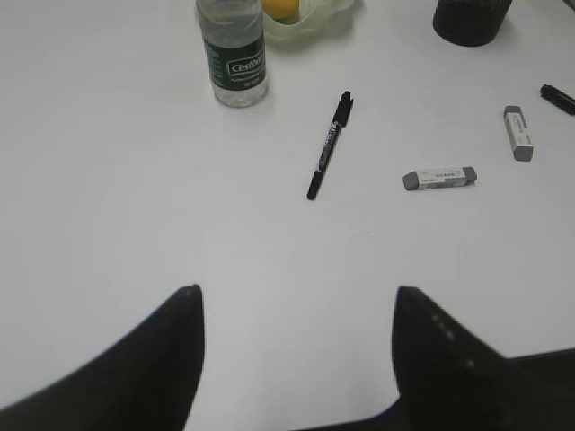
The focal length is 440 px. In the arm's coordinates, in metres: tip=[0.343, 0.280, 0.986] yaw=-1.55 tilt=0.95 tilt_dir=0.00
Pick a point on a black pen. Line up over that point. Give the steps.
Black pen: pixel (346, 102)
Spot straight below the gripper: (282, 424)
Offset right in the image ≈ 0.061 m
Offset up in the image ≈ 0.301 m
Image right, in the arm's axes = (cos(yaw), sin(yaw)) = (cos(-1.55), sin(-1.55)) = (0.021, -1.000)
Image up, in the arm's axes = (-sin(yaw), cos(yaw)) = (1.000, 0.021)
Move = offset right × image right + offset up × image up = 0.061 × (0.021, -1.000) + 0.301 × (1.000, 0.021) = (0.302, -0.055) m
New position = tip + move = (0.343, 0.280) + (0.302, -0.055) = (0.645, 0.225) m
Distance to move = √(0.302² + (-0.055)²) = 0.307 m
Lined up before moving (within 0.02 m)? 0.307 ≥ 0.02, so no
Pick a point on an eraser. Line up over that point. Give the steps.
Eraser: pixel (519, 138)
Spot straight below the gripper: (282, 424)
Offset right in the image ≈ 0.226 m
Offset up in the image ≈ 0.252 m
Image right, in the arm's axes = (cos(yaw), sin(yaw)) = (cos(-1.55), sin(-1.55)) = (0.021, -1.000)
Image up, in the arm's axes = (-sin(yaw), cos(yaw)) = (1.000, 0.021)
Move = offset right × image right + offset up × image up = 0.226 × (0.021, -1.000) + 0.252 × (1.000, 0.021) = (0.257, -0.221) m
New position = tip + move = (0.343, 0.280) + (0.257, -0.221) = (0.600, 0.059) m
Distance to move = √(0.257² + (-0.221)²) = 0.339 m
Lined up before moving (within 0.02 m)? 0.339 ≥ 0.02, so no
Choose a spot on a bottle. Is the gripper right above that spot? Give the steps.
Bottle: pixel (230, 22)
Spot straight below the gripper: (282, 424)
Offset right in the image ≈ -0.053 m
Offset up in the image ≈ 0.302 m
Image right, in the arm's axes = (cos(yaw), sin(yaw)) = (cos(-1.55), sin(-1.55)) = (0.021, -1.000)
Image up, in the arm's axes = (-sin(yaw), cos(yaw)) = (1.000, 0.021)
Move = offset right × image right + offset up × image up = -0.053 × (0.021, -1.000) + 0.302 × (1.000, 0.021) = (0.301, 0.059) m
New position = tip + move = (0.343, 0.280) + (0.301, 0.059) = (0.644, 0.339) m
Distance to move = √(0.301² + 0.059²) = 0.307 m
Lined up (within 0.02 m)? 0.307 ≥ 0.02, so no
